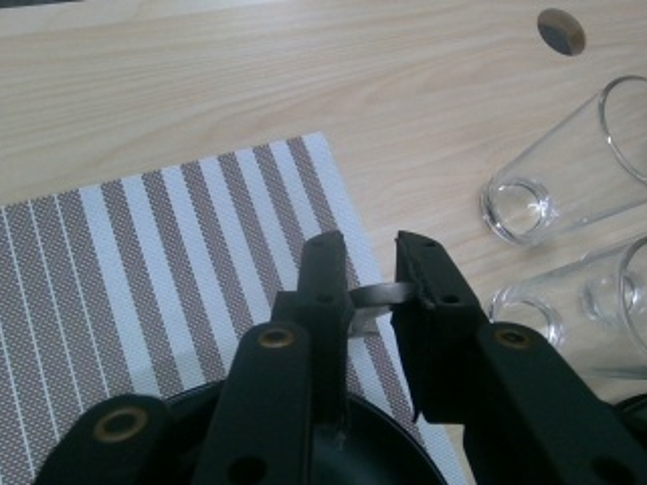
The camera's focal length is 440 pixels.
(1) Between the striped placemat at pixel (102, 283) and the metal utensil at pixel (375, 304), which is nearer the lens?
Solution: metal utensil
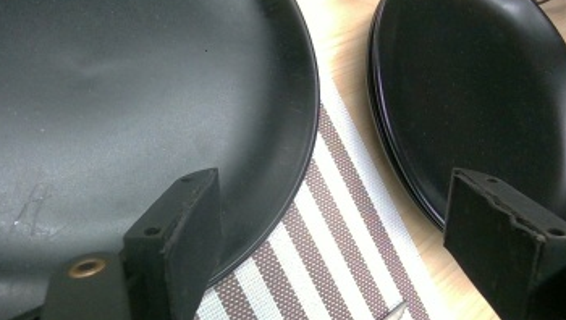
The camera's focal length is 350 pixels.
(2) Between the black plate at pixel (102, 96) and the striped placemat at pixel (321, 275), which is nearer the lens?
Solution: black plate
